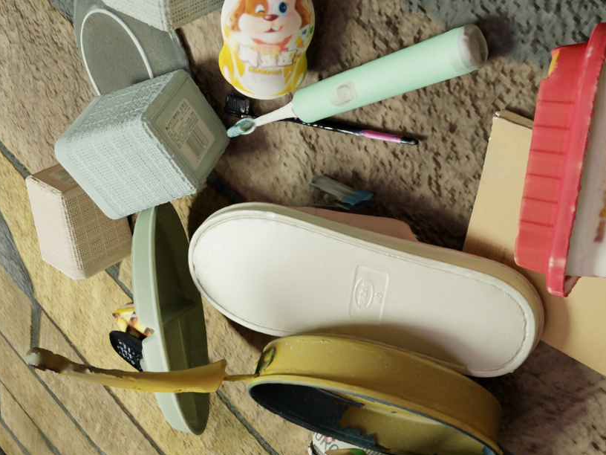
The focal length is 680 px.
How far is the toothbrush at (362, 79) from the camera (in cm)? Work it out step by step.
Edges: (229, 128), (487, 43)
Real size parallel to the image plane: about 18.6 cm
Apparent size = sqrt((487 - 229)^2 + (128 - 43)^2) = 272 px
Depth = focal length * real size / apparent size = 680 * 18.6 / 272 = 46.5 cm
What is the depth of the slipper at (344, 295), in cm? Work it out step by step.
Edges: (189, 248), (543, 320)
Real size parallel to the image plane: about 27.0 cm
Apparent size = sqrt((543 - 189)^2 + (320 - 248)^2) = 361 px
Depth = focal length * real size / apparent size = 680 * 27.0 / 361 = 50.9 cm
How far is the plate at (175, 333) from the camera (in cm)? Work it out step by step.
Edges: (158, 206), (185, 432)
Real size parallel to the image plane: about 22.0 cm
Apparent size = sqrt((185 - 158)^2 + (432 - 206)^2) = 228 px
Depth = focal length * real size / apparent size = 680 * 22.0 / 228 = 65.6 cm
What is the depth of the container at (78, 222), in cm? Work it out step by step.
Edges: (26, 177), (127, 257)
Real size parallel to the image plane: about 15.2 cm
Apparent size = sqrt((127 - 26)^2 + (257 - 177)^2) = 129 px
Depth = focal length * real size / apparent size = 680 * 15.2 / 129 = 80.1 cm
